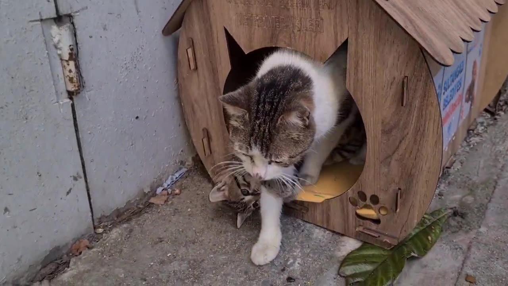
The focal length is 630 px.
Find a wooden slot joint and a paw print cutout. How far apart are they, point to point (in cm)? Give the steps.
Wooden slot joint: at (378, 235), depth ≈ 87.0 cm
Paw print cutout: at (368, 207), depth ≈ 86.9 cm
Offset in the image plane ≈ 4.1 cm
Depth offset = 87.0 − 86.9 = 0.1 cm
Total distance = √(offset in the image plane² + depth offset²) = √(4.1² + 0.1²) = 4.1 cm
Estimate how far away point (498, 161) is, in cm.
105.9
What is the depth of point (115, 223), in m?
0.955
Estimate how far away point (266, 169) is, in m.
0.838
